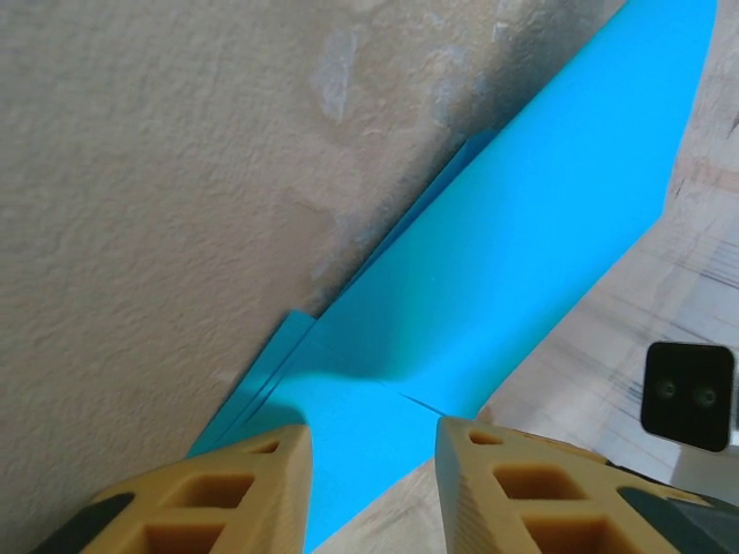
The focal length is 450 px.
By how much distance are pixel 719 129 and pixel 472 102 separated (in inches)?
9.53

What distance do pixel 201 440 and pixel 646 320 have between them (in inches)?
16.47

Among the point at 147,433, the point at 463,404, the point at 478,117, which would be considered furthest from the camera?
the point at 463,404

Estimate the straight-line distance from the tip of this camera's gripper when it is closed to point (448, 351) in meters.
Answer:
0.032

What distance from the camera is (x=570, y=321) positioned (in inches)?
8.27

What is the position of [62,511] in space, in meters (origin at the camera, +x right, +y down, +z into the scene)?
(-0.042, 0.033, 0.062)

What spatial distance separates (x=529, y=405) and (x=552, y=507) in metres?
0.181

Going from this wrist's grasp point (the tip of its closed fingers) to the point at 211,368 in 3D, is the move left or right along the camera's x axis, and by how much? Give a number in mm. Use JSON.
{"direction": "left", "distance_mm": 24}

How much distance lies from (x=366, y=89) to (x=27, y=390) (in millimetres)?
58

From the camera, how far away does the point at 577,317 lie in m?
0.215

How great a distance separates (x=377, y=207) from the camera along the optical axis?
7.9 cm

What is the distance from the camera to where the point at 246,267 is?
0.214ft

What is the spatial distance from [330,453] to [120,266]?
6.7 centimetres

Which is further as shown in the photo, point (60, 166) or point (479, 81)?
point (479, 81)

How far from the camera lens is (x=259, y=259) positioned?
0.066m

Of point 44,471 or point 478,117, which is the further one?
point 478,117

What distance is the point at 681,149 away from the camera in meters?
0.208

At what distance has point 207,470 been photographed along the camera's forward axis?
7.1 cm

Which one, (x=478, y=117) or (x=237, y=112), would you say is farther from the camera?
(x=478, y=117)

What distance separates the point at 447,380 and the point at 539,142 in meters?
0.065

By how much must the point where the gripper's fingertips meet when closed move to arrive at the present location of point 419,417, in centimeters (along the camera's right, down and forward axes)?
(1.4, 0.4, 2.8)

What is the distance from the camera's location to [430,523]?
0.198 meters

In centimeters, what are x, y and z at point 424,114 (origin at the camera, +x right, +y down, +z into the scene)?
(1.0, -2.7, 7.7)

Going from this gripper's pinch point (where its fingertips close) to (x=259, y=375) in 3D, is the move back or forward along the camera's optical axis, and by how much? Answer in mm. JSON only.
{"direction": "back", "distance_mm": 17}

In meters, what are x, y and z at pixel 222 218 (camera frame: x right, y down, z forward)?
(-0.019, -0.007, 0.059)

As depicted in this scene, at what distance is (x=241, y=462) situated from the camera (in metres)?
0.073

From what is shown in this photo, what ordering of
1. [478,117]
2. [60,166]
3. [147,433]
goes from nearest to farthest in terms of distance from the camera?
[60,166], [147,433], [478,117]
